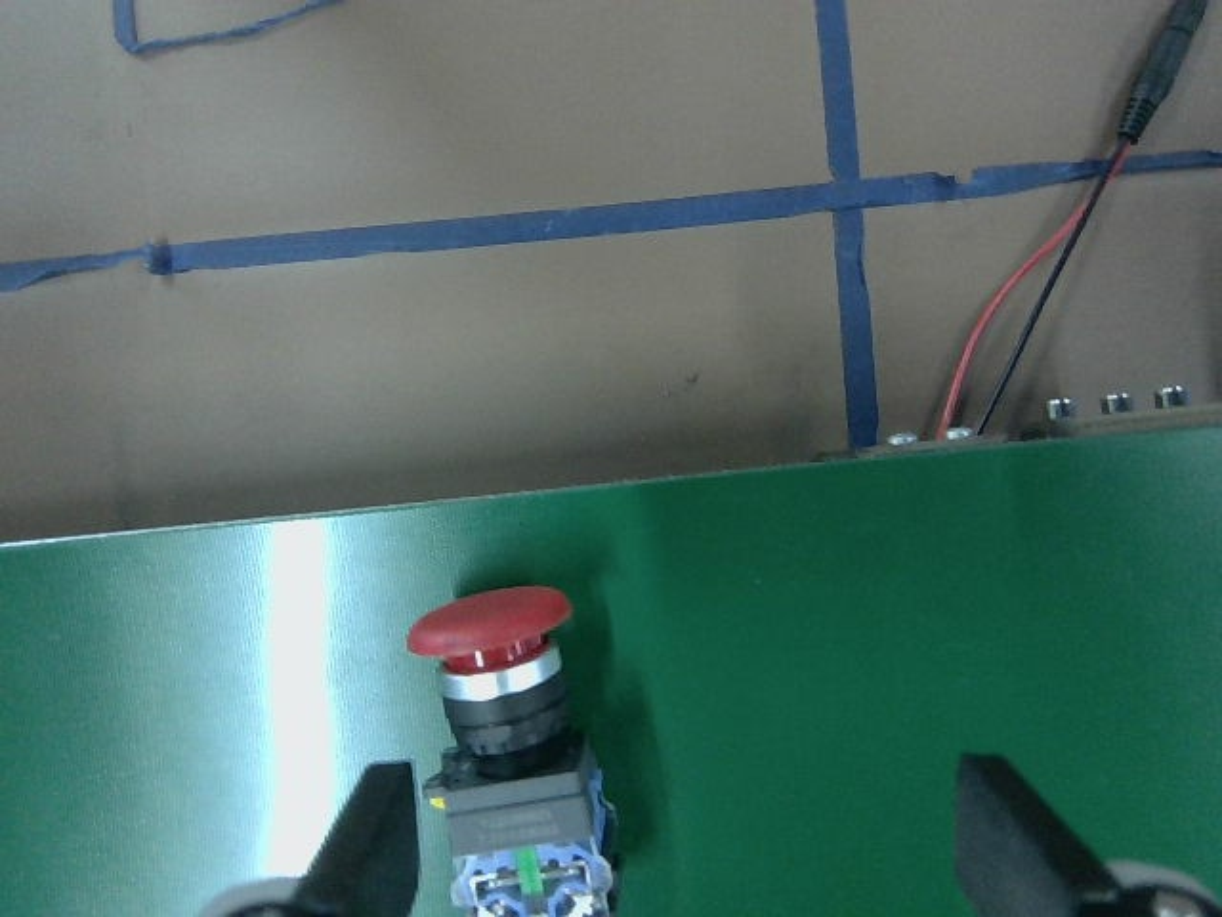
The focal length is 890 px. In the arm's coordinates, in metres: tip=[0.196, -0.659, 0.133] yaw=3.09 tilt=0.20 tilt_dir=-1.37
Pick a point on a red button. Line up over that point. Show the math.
Red button: at (485, 631)
Spot straight below the gripper: (676, 703)
Offset right in the image ≈ -0.044 m
Offset up in the image ≈ 0.022 m
Image right, in the arm's axes = (cos(yaw), sin(yaw)) = (cos(3.09), sin(3.09)) = (-0.999, 0.052)
Image up, in the arm's axes = (-sin(yaw), cos(yaw)) = (-0.052, -0.999)
Move = offset right × image right + offset up × image up = -0.044 × (-0.999, 0.052) + 0.022 × (-0.052, -0.999) = (0.043, -0.024) m
Goal = tip + move = (0.196, -0.659) + (0.043, -0.024) = (0.239, -0.683) m
Distance to move = √(0.043² + (-0.024)²) = 0.049 m
Lined up to begin with (within 0.02 m)? 0.049 ≥ 0.02, so no
